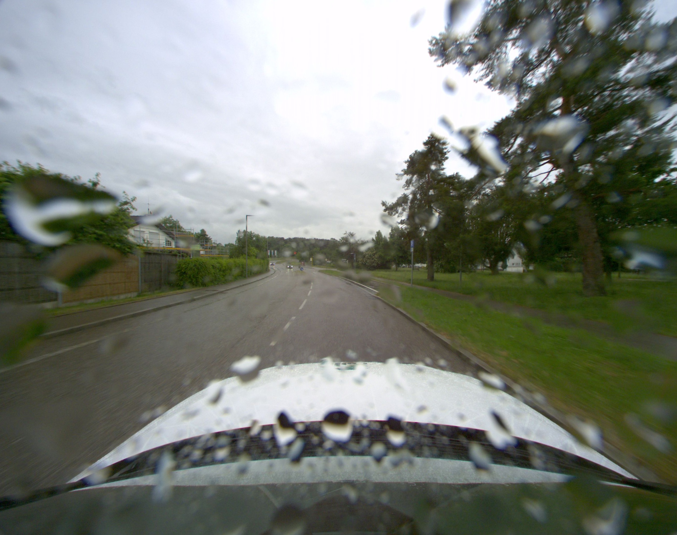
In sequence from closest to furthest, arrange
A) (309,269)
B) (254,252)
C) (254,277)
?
1. (254,277)
2. (309,269)
3. (254,252)

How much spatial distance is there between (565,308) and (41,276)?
17.9 metres

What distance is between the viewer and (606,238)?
1189 centimetres

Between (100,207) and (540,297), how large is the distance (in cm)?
1826

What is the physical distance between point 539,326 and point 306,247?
42692 millimetres

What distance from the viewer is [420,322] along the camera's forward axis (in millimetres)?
6491

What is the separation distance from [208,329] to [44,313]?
20.0 feet

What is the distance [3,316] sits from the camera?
721 centimetres

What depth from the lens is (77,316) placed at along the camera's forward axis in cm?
782

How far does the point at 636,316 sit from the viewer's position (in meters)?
6.77

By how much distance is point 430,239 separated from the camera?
1469 centimetres

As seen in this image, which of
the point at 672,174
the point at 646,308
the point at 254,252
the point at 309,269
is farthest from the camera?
the point at 254,252

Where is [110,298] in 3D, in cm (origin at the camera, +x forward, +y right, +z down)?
(1214, -1116, 154)

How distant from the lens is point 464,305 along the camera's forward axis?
8.94 metres

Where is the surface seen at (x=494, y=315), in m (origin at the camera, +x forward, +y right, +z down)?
(6.89, 4.13, 1.33)

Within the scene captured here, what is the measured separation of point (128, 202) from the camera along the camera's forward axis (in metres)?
12.7

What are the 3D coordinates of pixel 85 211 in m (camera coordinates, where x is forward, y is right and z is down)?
(10.13, -10.32, -2.16)

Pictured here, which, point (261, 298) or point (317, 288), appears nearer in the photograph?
point (261, 298)

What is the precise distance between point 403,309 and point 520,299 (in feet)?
19.8

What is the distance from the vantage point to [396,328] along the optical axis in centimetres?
622

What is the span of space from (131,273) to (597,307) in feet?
67.6

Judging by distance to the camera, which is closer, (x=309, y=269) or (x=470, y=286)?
(x=470, y=286)

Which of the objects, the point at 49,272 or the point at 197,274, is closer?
the point at 49,272
